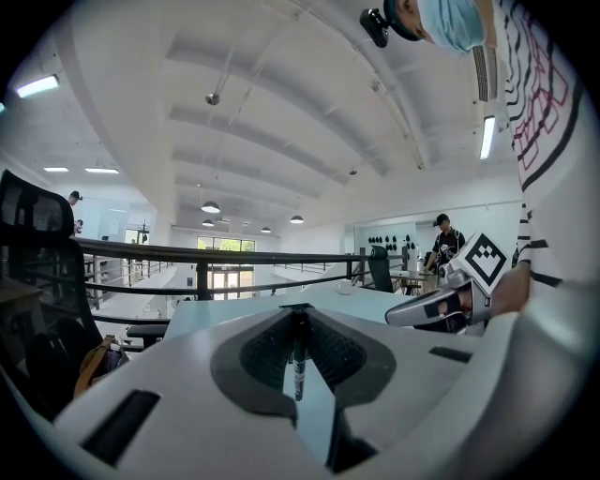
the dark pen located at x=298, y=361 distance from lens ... 10.3 centimeters.
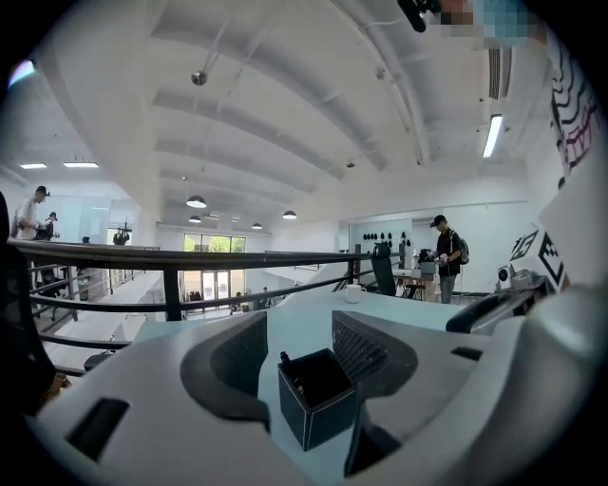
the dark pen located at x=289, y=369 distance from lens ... 16.2 centimeters.
